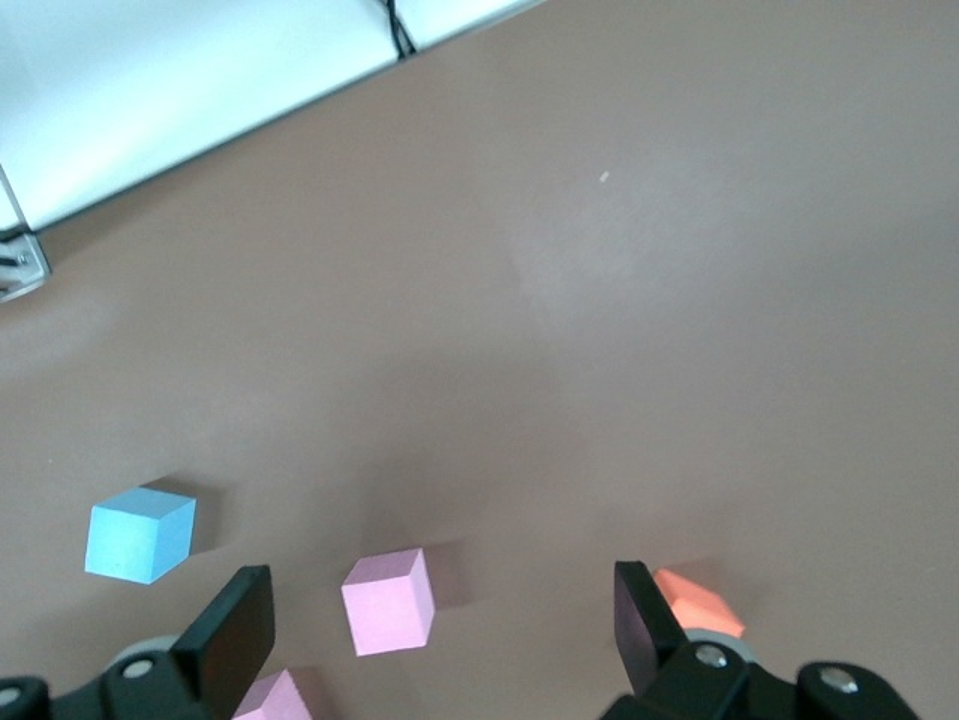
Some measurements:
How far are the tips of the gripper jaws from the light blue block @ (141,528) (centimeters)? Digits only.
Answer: 44.2
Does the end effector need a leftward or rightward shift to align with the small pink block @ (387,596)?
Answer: left
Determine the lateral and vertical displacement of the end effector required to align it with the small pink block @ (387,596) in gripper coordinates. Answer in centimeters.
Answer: 6.6 to the left and 17.2 down
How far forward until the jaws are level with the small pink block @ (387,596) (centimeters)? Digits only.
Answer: 30.3
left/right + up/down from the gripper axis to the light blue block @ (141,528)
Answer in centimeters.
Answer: 27.9 to the left and 12.1 down
